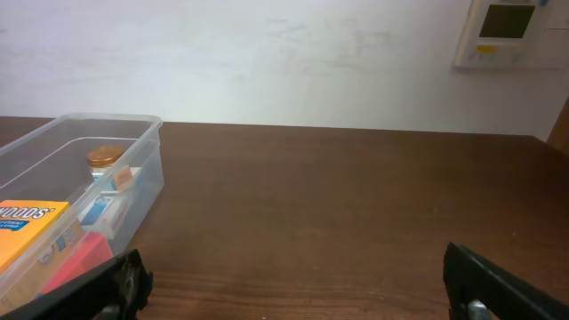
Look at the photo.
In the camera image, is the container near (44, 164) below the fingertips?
No.

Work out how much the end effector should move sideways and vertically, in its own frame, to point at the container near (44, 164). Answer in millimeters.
The gripper should go 282mm to the left and 75mm down.

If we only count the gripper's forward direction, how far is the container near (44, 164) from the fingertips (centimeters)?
Approx. 23cm.

